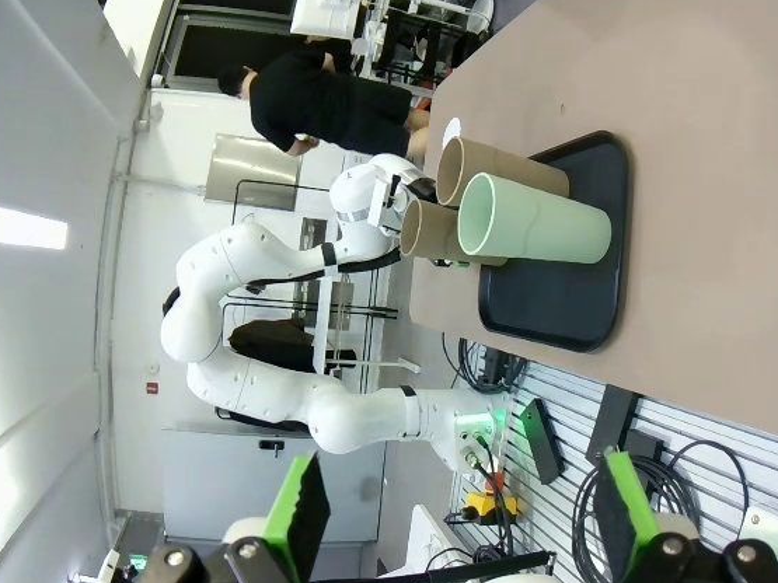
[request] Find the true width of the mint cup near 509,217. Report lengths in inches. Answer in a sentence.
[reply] The width of the mint cup near 509,217 is 2.9 in.
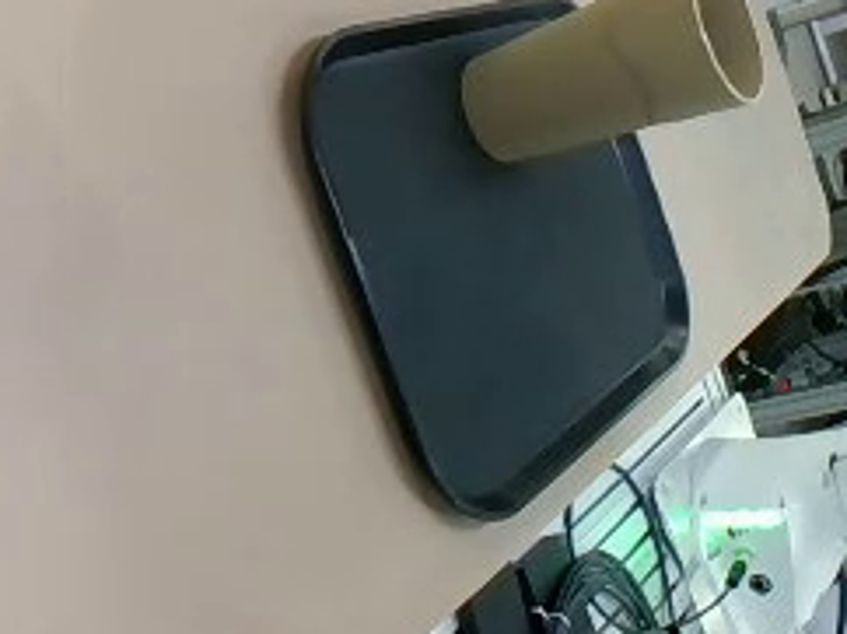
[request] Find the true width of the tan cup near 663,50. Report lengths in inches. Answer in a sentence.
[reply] The width of the tan cup near 663,50 is 2.8 in.
